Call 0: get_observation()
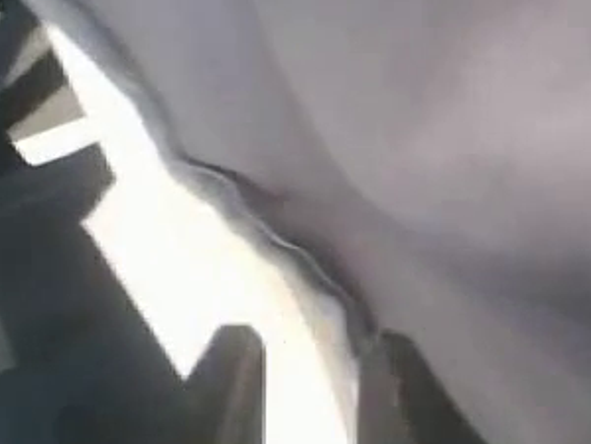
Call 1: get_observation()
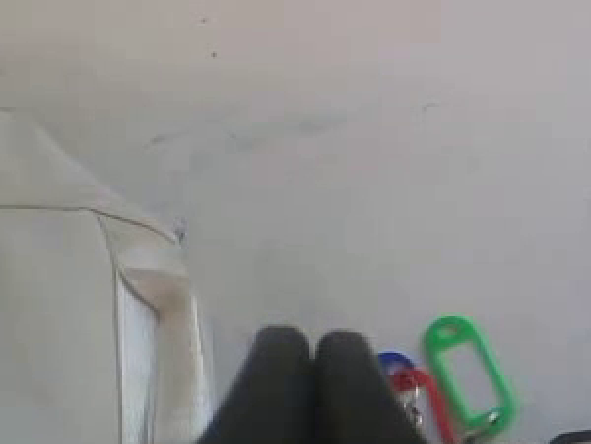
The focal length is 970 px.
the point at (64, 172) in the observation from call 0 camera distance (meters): 0.45
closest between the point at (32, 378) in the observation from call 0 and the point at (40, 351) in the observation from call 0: point at (32, 378) in the observation from call 0
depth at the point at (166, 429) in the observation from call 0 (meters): 0.09
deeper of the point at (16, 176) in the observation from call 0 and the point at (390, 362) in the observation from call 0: point at (16, 176) in the observation from call 0
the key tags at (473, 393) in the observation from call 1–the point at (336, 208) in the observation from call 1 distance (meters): 0.10
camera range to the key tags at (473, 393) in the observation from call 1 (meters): 0.38
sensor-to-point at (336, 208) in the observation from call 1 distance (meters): 0.43
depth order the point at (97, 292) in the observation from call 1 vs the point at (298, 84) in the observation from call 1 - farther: point at (298, 84) in the observation from call 1
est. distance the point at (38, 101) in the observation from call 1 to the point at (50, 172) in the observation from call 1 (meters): 0.10
